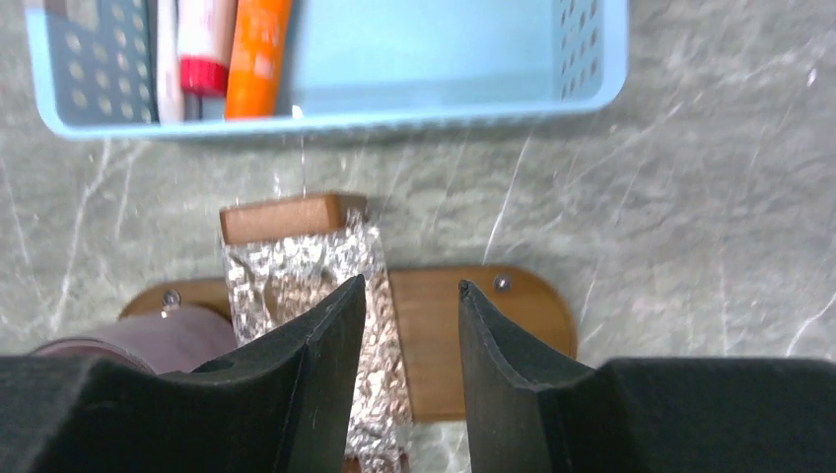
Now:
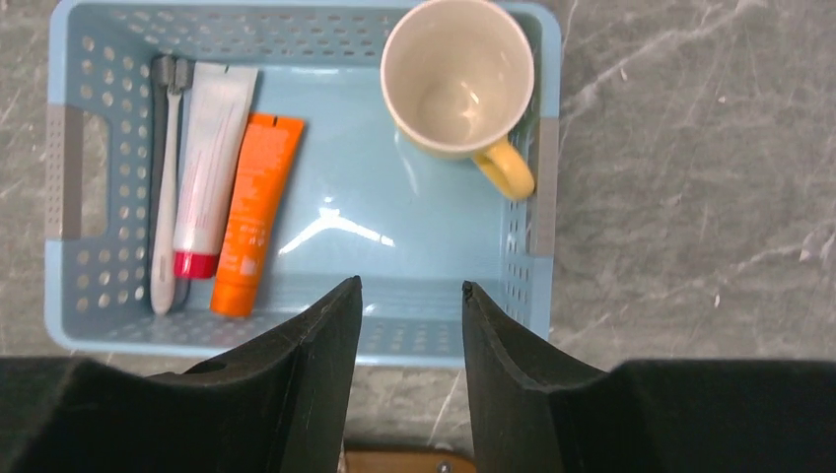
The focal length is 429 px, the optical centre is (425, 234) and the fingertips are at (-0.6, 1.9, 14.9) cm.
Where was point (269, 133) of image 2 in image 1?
out of view
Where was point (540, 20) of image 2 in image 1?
out of view
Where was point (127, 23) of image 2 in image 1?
out of view
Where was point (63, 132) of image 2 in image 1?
out of view
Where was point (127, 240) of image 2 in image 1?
[125, 47]
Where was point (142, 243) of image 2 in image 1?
[143, 59]
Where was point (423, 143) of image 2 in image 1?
out of view
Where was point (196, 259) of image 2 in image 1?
[204, 67]
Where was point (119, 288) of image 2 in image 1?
[122, 98]
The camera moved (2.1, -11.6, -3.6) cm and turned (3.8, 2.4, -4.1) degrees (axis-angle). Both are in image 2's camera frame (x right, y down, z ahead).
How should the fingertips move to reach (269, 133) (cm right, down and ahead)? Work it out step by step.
Match in image 1: out of view, so can't triangulate
Depth ≈ 31.8 cm
Right of the camera = (x - centre x) · depth / focal length = (269 - 425) · 31.8 / 429 = -11.6 cm
Down from the camera = (y - centre y) · depth / focal length = (133 - 234) · 31.8 / 429 = -7.5 cm
From the fingertips = (right, down, depth) - fingertips = (-11.6, -7.5, 31.8) - (-0.6, 1.9, 14.9) = (-11.0, -9.4, 16.9) cm
If I closed now, would that point be between the fingertips? no
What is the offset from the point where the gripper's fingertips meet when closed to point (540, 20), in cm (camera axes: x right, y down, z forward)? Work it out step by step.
Match in image 1: out of view, so can't triangulate
Depth ≈ 24.1 cm
Right of the camera = (x - centre x) · depth / focal length = (540 - 425) · 24.1 / 429 = 6.5 cm
Down from the camera = (y - centre y) · depth / focal length = (20 - 234) · 24.1 / 429 = -12.0 cm
From the fingertips = (right, down, depth) - fingertips = (6.5, -12.0, 24.1) - (-0.6, 1.9, 14.9) = (7.1, -13.9, 9.2) cm
If I closed now, would that point be between the fingertips? no
